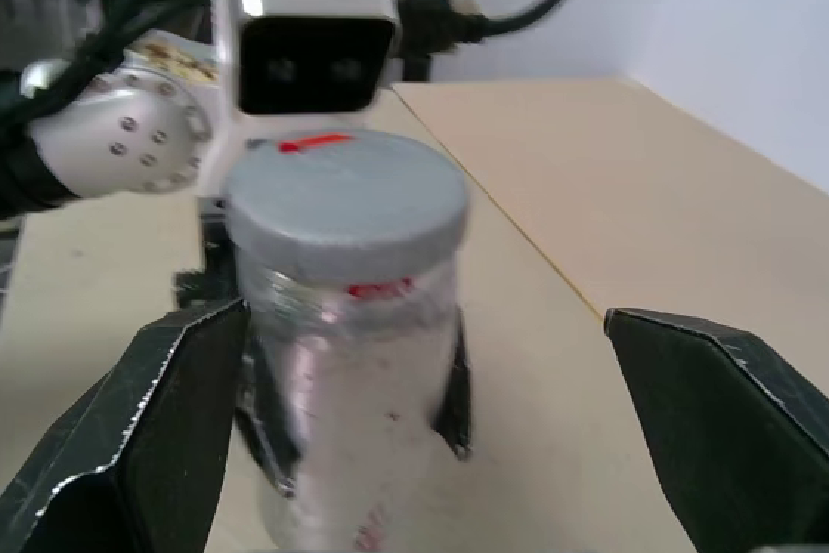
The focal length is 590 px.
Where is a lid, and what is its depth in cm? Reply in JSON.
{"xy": [345, 206], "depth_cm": 11.3}
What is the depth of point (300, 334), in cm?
11.5
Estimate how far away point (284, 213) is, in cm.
11.0
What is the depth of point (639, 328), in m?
0.09
